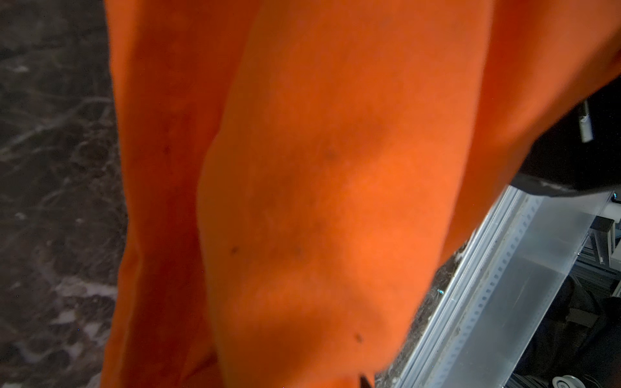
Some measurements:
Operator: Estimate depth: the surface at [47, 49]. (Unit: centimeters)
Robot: ~6.5 centimeters
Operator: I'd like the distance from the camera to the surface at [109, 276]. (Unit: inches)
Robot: ~3.5 inches
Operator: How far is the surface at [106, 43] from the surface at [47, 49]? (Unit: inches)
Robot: ~0.6 inches
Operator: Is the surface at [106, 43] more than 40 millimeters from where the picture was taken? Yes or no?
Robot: yes
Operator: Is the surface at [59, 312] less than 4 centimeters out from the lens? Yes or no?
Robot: no
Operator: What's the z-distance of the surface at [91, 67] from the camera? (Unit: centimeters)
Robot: ~7.0 centimeters
